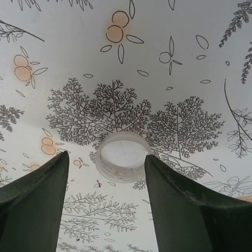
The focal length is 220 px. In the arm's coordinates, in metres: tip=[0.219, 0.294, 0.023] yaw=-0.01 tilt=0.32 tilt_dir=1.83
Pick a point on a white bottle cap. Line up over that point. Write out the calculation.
White bottle cap: at (123, 156)
Going straight down, the gripper lands at: (108, 146)
Error right in the picture ≈ 0.011 m
Error up in the picture ≈ -0.010 m
Picture right, in the arm's axes = (cos(yaw), sin(yaw)) = (cos(-0.01), sin(-0.01)) = (1.000, -0.010)
Picture up, in the arm's axes = (-sin(yaw), cos(yaw)) = (0.010, 1.000)
Move = error right * picture right + error up * picture up = 0.011 * (1.000, -0.010) + (-0.010) * (0.010, 1.000) = (0.011, -0.010) m
Goal = tip + move = (0.219, 0.294) + (0.011, -0.010) = (0.230, 0.284) m
Length of the move = sqrt(0.011^2 + (-0.010)^2) = 0.015 m
Lined up before moving (within 0.02 m)? 0.015 < 0.02, so yes
